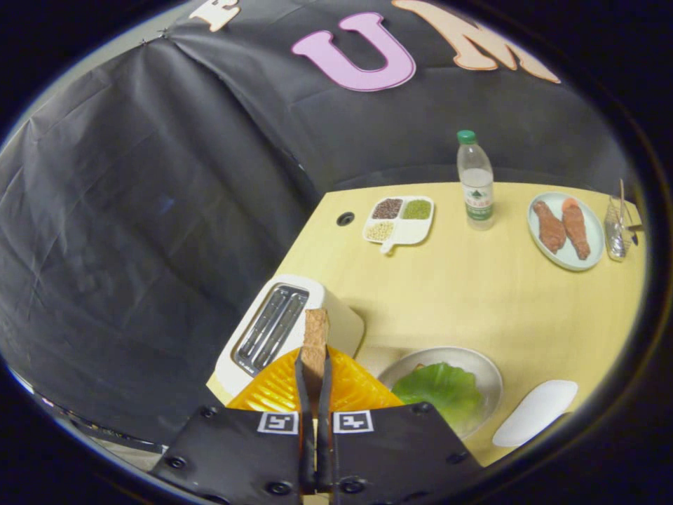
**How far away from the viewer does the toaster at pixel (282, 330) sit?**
approximately 0.261m

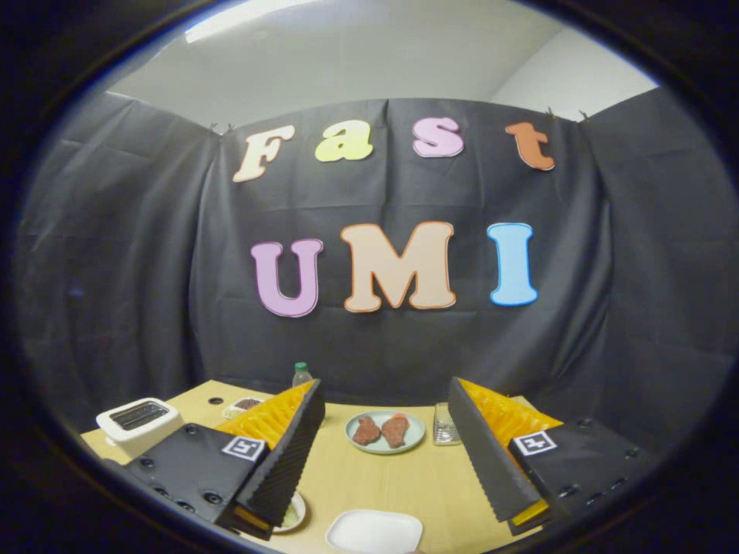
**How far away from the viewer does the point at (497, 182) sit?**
approximately 0.700m

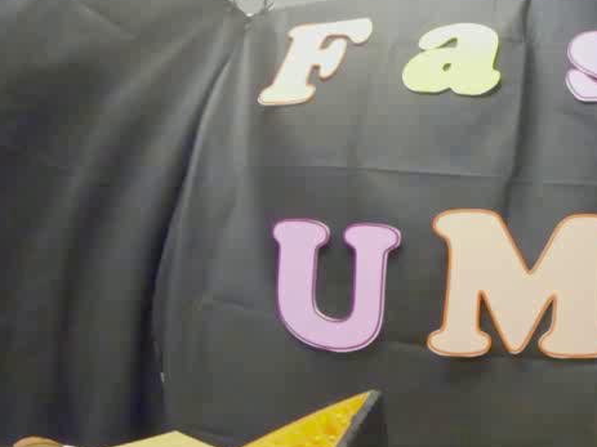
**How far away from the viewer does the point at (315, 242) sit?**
approximately 0.894m

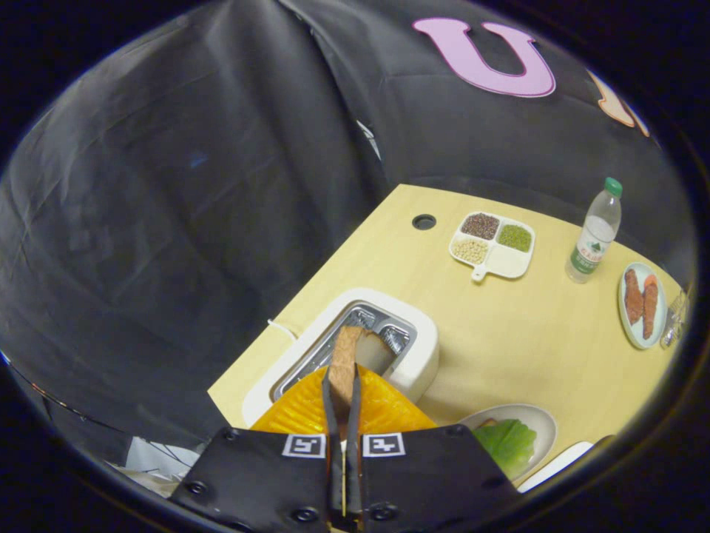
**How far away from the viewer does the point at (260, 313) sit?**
approximately 0.695m

